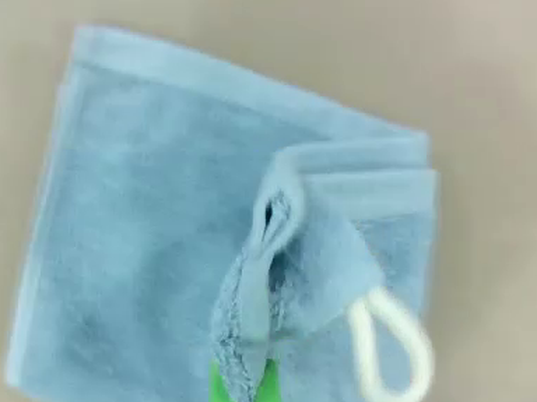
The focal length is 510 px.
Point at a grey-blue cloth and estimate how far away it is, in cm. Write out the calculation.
Position in the image: (164, 270)
Edges: (37, 212), (423, 291)
Span in pixels = √((423 - 37)² + (291 - 212)²) = 394 px
Actual span ≈ 19.7 cm
Distance = focal length · actual span / span in pixels = 510 · 19.7 / 394 = 25.5 cm
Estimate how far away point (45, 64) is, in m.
0.224
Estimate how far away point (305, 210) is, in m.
0.132
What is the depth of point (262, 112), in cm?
23.2
